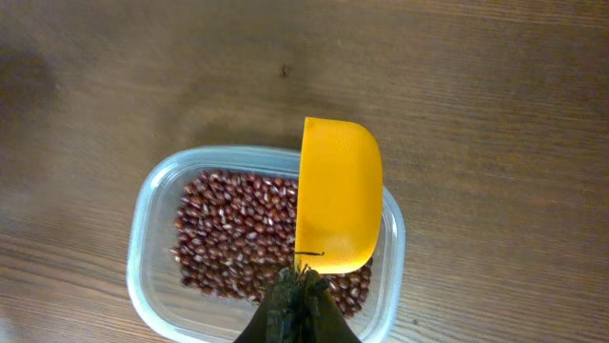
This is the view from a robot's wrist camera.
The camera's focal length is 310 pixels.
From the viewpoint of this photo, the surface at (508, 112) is 25 centimetres away.
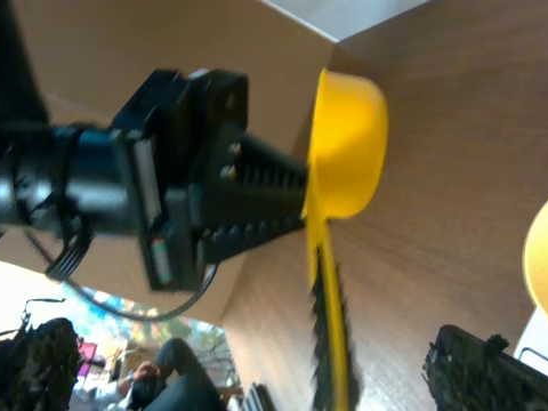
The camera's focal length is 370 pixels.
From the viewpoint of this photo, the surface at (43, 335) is 8 centimetres away.
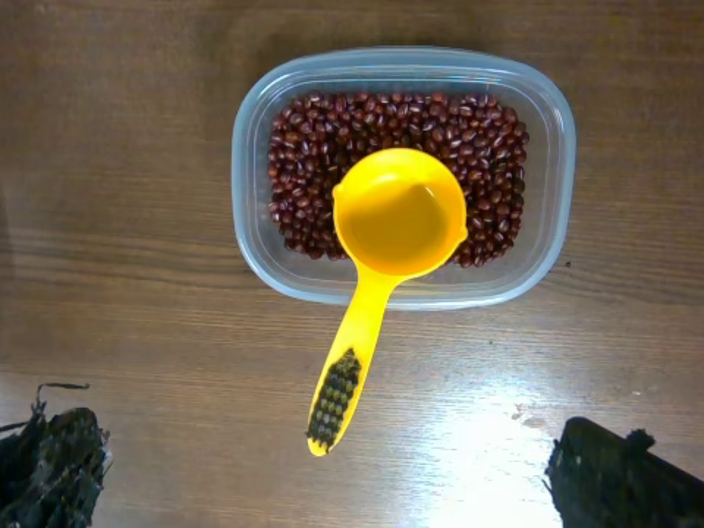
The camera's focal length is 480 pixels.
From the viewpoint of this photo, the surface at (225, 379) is 33 centimetres away.
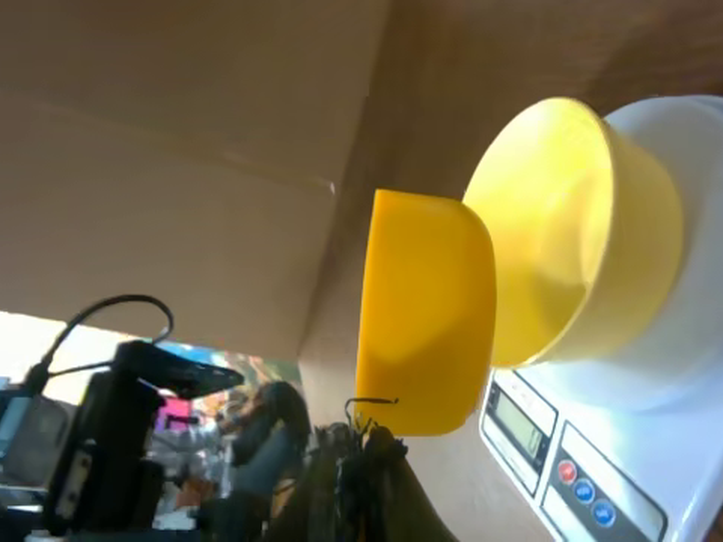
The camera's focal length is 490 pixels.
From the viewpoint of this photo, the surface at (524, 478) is 28 centimetres away.
